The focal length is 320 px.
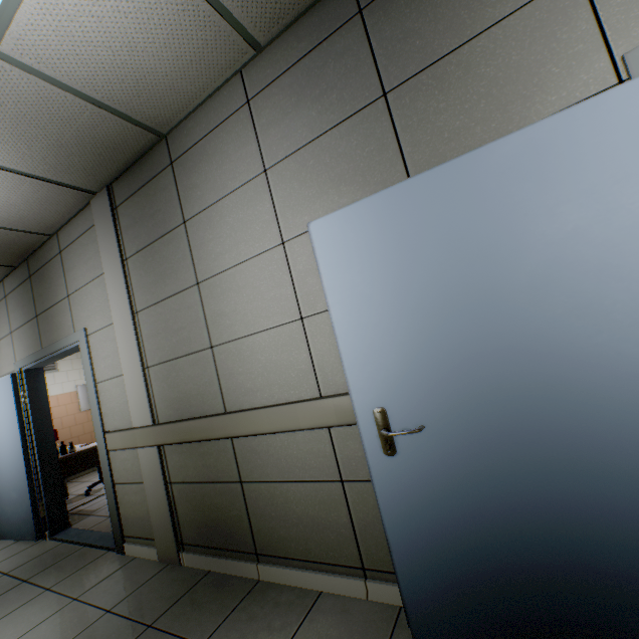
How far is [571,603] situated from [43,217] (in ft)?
15.0

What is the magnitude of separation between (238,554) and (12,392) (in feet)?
12.2

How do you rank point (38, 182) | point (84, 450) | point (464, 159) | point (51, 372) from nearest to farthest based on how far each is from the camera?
1. point (464, 159)
2. point (38, 182)
3. point (84, 450)
4. point (51, 372)

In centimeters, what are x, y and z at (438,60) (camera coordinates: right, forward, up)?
(56, 152, 122)

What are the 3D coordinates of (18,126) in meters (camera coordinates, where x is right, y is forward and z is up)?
(-1.96, 2.09, 1.26)

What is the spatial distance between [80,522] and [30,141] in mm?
4436

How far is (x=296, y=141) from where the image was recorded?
1.92m

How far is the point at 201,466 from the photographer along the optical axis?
2.47m

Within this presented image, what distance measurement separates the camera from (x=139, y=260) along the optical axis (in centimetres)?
275

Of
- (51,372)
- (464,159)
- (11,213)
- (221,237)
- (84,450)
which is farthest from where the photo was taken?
(51,372)

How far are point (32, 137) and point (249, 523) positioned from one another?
120 inches

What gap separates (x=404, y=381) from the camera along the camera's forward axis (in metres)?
1.46

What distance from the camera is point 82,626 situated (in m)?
2.16

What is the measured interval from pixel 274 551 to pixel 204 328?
1.60 meters

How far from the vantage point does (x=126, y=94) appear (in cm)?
206

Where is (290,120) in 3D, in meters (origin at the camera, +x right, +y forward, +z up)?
(-0.17, 1.94, 1.20)

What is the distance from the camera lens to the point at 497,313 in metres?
1.30

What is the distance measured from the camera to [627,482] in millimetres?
1138

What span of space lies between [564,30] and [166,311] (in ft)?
9.18

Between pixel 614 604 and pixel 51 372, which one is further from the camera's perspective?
pixel 51 372

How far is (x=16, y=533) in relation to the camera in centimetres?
401

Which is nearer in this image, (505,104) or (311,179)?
(505,104)

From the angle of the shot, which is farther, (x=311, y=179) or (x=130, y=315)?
(x=130, y=315)
